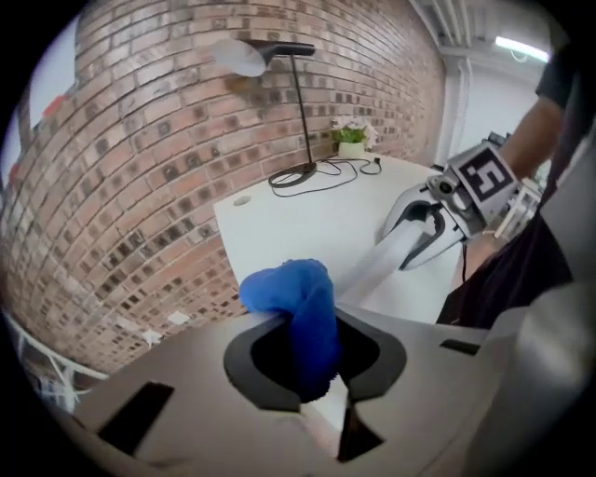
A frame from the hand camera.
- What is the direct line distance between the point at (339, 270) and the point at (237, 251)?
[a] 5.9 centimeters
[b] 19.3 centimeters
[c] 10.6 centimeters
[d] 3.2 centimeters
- [b]
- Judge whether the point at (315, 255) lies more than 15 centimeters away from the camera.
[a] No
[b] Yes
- [b]
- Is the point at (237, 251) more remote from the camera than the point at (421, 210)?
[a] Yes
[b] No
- [a]
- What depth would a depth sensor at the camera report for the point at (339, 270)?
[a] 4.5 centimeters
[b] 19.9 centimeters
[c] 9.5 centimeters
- [b]
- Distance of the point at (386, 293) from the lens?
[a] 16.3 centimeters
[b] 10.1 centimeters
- [a]
